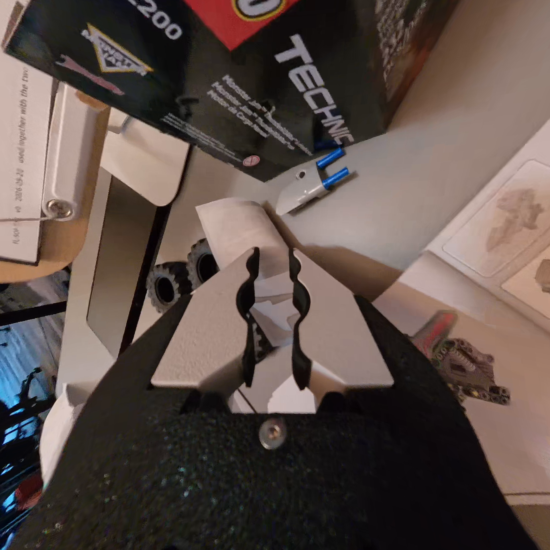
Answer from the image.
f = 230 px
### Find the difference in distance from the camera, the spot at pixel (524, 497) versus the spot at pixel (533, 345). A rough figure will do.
2 cm

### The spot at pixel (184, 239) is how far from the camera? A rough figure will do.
24 cm

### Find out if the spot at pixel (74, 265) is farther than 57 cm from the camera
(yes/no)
no

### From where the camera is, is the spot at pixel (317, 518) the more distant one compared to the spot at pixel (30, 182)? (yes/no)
no

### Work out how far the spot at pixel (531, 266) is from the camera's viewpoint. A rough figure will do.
12 cm

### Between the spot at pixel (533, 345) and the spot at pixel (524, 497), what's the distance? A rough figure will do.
10 cm

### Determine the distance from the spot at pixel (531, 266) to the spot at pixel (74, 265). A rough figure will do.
52 cm

